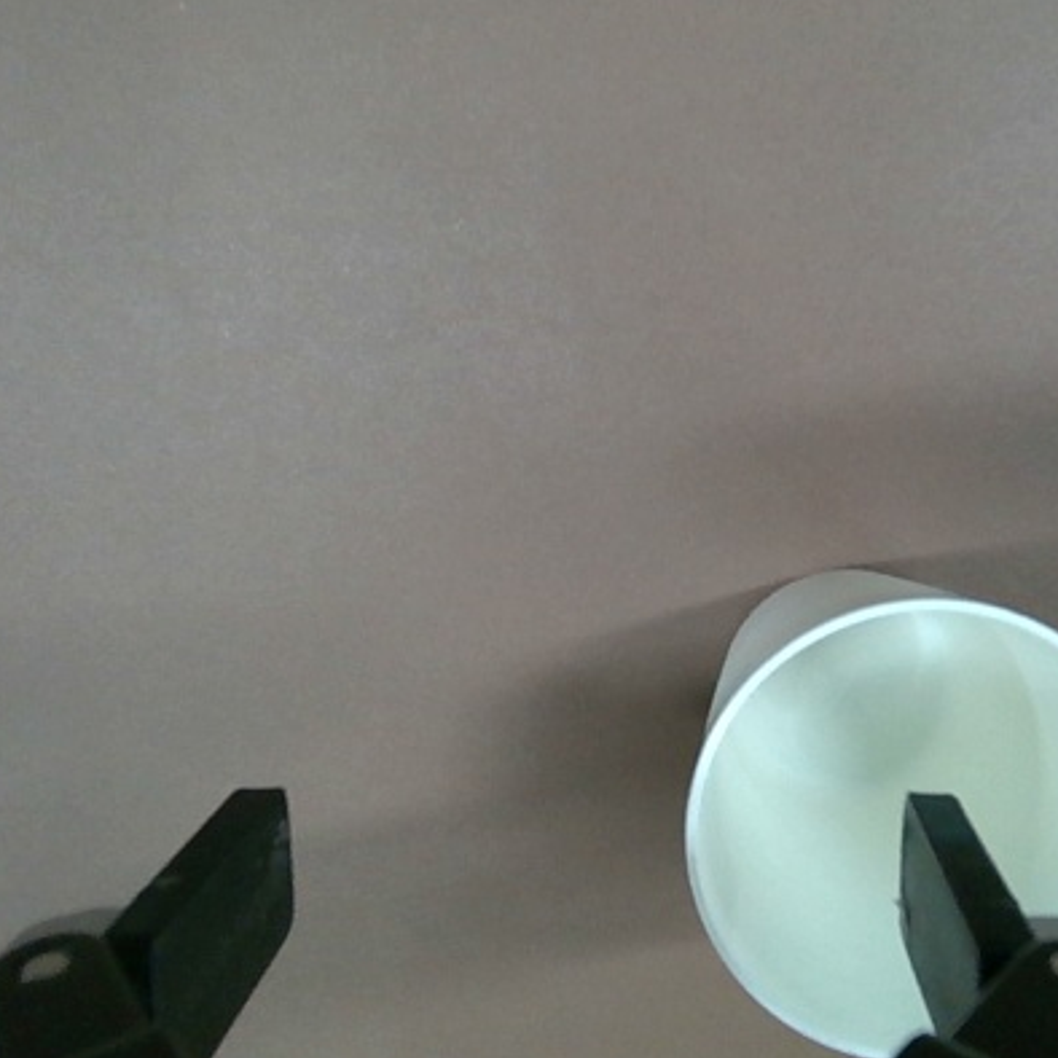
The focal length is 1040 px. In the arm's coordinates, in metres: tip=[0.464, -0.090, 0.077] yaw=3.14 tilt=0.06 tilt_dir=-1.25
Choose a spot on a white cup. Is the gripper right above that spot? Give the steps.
White cup: at (871, 688)
Where the gripper would land: (625, 705)
Gap right in the picture ≈ 0.058 m
Gap up in the picture ≈ 0.003 m
Picture right, in the arm's axes = (cos(yaw), sin(yaw)) = (cos(3.14), sin(3.14)) = (-1.000, 0.002)
Picture up, in the arm's axes = (-sin(yaw), cos(yaw)) = (-0.002, -1.000)
Move = gap right × picture right + gap up × picture up = 0.058 × (-1.000, 0.002) + 0.003 × (-0.002, -1.000) = (-0.058, -0.003) m
Target = tip + move = (0.464, -0.090) + (-0.058, -0.003) = (0.406, -0.093) m
Distance to move = √((-0.058)² + (-0.003)²) = 0.058 m
Lined up (within 0.02 m)? 0.058 ≥ 0.02, so no
